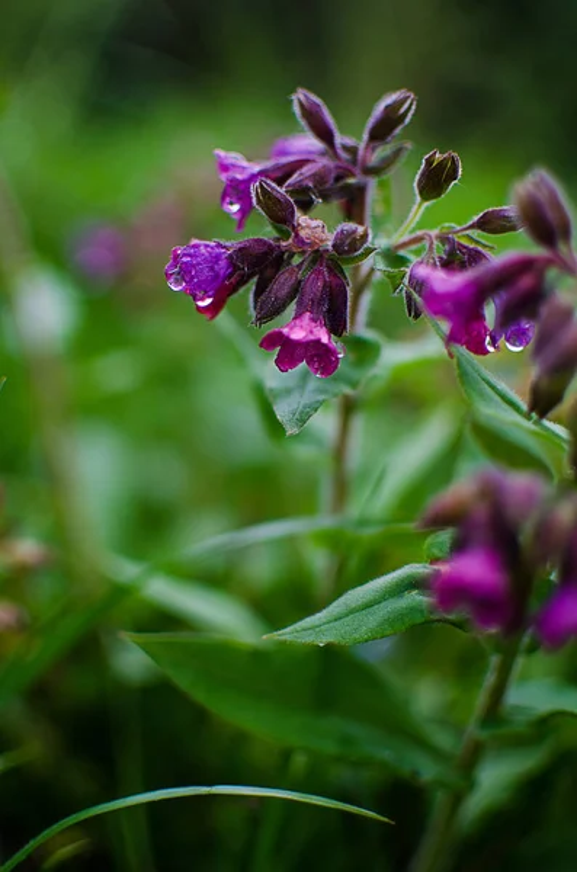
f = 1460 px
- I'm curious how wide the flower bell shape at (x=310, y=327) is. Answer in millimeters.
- 9 mm
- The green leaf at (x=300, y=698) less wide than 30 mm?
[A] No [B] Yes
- [B] Yes
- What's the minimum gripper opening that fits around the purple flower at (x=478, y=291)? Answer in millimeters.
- 11 mm
